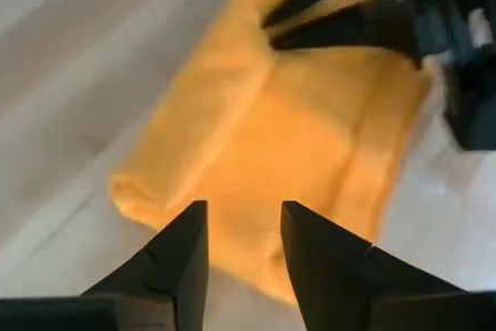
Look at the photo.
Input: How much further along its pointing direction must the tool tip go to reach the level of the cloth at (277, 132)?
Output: Approx. 9.4 cm.
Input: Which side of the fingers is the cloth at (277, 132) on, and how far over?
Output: From here, 2.1 cm to the right.
